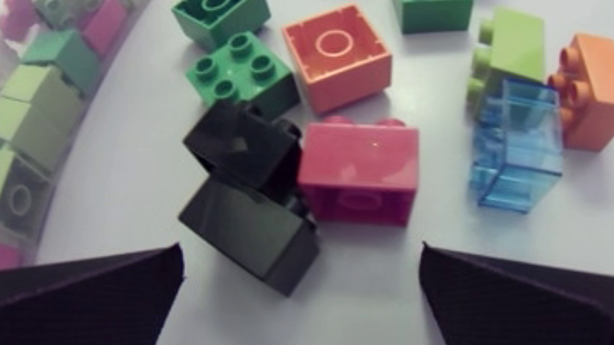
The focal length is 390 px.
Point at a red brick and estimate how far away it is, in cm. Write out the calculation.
Pixel: (358, 169)
Endpoints: (298, 174), (418, 174)
Apparent size = 418 − 298 = 120 px
Physical size ≈ 3.1 cm
Depth = focal length × physical size ÷ apparent size = 390 × 3.1 ÷ 120 = 10.1 cm
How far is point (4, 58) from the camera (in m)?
0.12
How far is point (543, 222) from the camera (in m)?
0.11
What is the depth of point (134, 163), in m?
0.15
